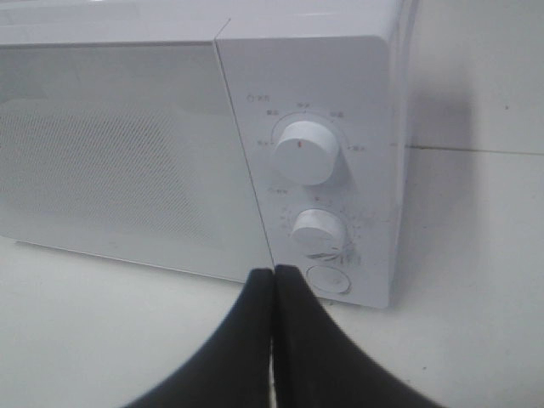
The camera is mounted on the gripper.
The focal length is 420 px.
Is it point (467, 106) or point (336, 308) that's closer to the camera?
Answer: point (336, 308)
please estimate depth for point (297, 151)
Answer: 244mm
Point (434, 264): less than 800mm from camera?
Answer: yes
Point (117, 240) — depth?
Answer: 413mm
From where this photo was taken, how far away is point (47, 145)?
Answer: 346mm
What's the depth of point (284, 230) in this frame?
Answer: 322mm
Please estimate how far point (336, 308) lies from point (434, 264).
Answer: 103mm
